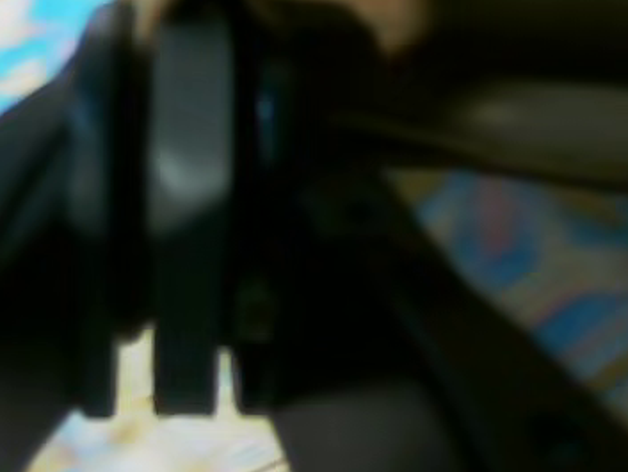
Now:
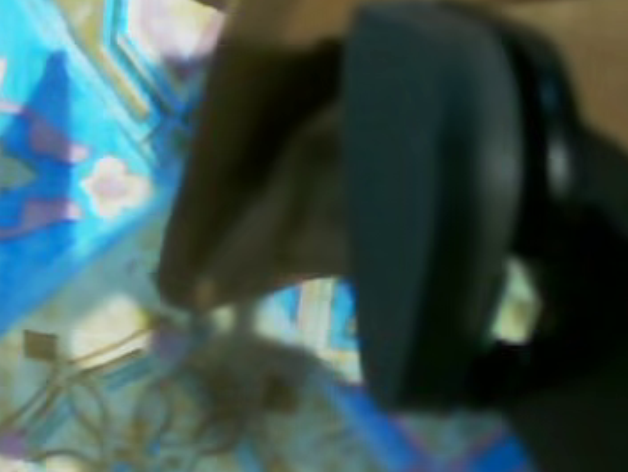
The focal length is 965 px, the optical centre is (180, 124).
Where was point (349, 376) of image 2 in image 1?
hidden
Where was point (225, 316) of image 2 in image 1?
hidden
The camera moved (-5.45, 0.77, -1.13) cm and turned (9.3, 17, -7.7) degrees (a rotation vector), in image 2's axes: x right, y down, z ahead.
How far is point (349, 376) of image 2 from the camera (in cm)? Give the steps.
In image 1: hidden, so can't triangulate
Depth ~ 19.7 cm
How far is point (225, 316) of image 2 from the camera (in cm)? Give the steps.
In image 1: hidden, so can't triangulate
Depth ~ 20.1 cm
